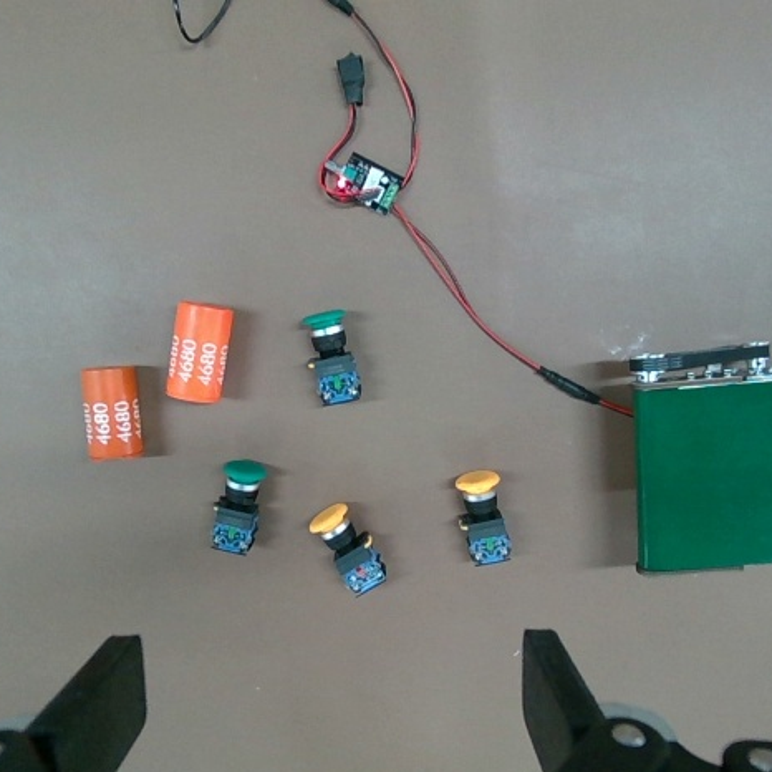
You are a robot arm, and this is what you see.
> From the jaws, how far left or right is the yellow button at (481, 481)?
Right by 9.9 cm.
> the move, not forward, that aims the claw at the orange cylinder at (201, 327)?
Left by 13.6 cm, then up by 9.4 cm.
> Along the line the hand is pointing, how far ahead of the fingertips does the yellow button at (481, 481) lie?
About 39.3 cm.
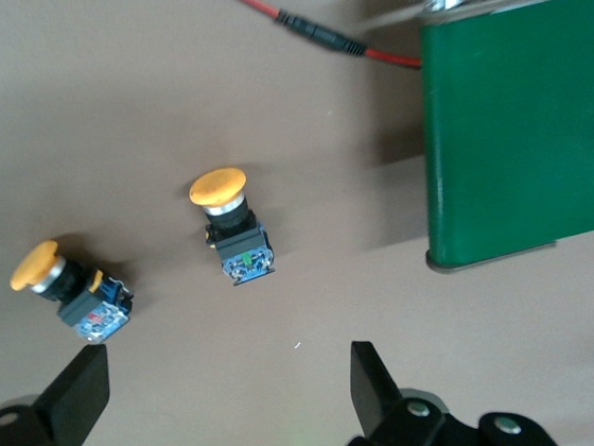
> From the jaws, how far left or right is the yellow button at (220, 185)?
Left by 1.5 cm.
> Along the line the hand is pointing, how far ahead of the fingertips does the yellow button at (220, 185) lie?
About 11.1 cm.
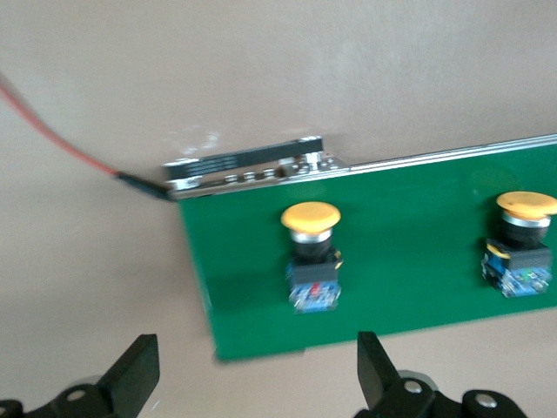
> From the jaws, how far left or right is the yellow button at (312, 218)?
Right by 3.2 cm.
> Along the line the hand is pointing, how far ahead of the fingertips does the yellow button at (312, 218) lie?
About 8.3 cm.
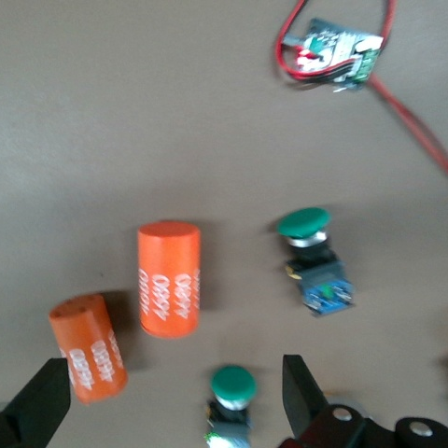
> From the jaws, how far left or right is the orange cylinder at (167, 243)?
Left by 1.3 cm.
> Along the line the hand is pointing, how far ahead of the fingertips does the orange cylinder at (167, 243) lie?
About 9.7 cm.
